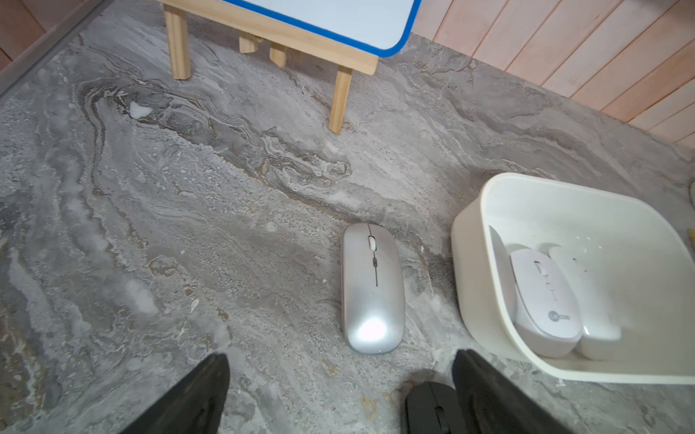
open gripper how much for the silver mouse (cm)? Answer: 5.5cm
How far is the silver mouse from where the picture was taken (cm)? Answer: 20.5cm
